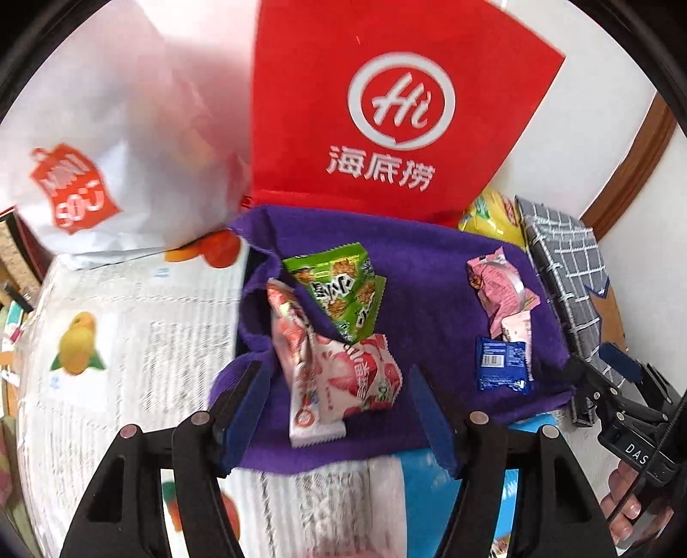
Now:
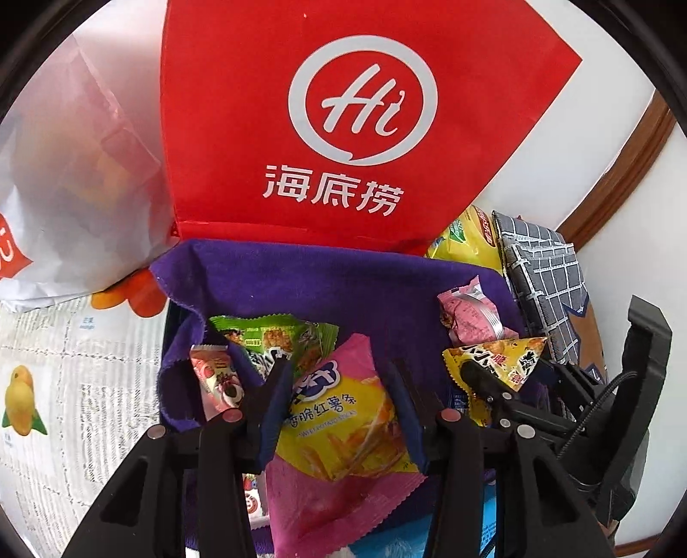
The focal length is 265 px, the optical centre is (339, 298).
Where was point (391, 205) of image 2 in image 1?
[426, 181]
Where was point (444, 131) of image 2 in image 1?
[462, 123]
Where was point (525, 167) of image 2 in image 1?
[544, 157]
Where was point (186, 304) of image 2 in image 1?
[264, 248]
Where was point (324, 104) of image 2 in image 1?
[374, 103]
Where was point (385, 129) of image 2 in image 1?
[418, 122]
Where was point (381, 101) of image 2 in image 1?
[414, 101]
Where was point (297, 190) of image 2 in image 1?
[354, 167]
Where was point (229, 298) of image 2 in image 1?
[297, 250]
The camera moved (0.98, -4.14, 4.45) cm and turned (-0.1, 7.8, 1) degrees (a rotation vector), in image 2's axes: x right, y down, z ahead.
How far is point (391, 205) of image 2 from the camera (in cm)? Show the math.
Same point in image 1: (426, 181)
Lens distortion: too large to triangulate
Estimated depth ~ 18.2 cm
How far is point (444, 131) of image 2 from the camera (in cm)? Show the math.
Same point in image 1: (462, 123)
Lens distortion: too large to triangulate
Estimated depth ~ 13.0 cm
